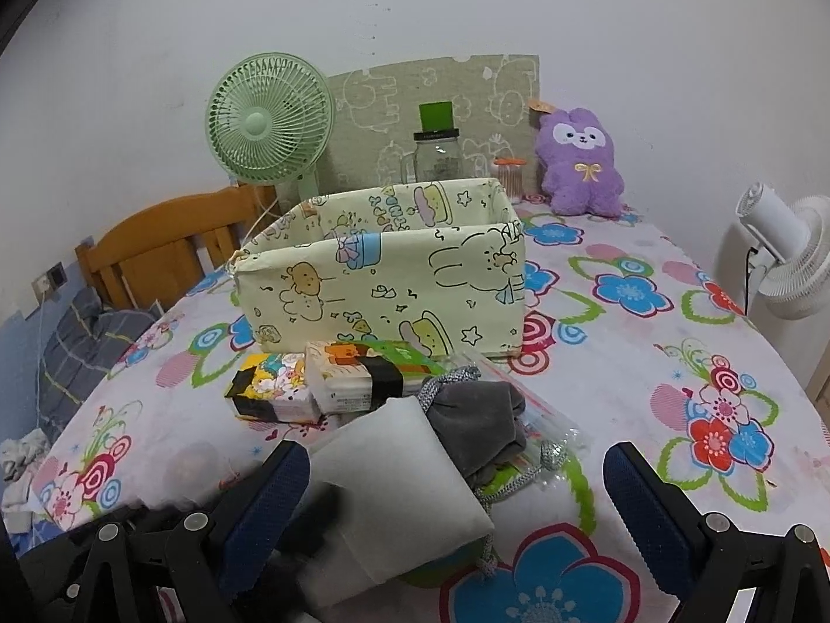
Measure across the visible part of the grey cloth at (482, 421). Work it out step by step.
Real span ≈ 4.4 cm
Opposite edges: (457, 382), (509, 461)
Span in pixels = √((509 − 457)² + (461 − 382)²) = 95 px
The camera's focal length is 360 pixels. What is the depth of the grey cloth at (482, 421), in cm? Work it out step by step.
Distance = focal length × real span ÷ span in pixels = 360 × 4.4 ÷ 95 = 16.7 cm
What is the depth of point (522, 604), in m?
0.120
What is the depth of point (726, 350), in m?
0.233
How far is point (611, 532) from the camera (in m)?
0.141
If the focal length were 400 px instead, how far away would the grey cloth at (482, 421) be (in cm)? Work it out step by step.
Distance = focal length × real span ÷ span in pixels = 400 × 4.4 ÷ 95 = 18.5 cm
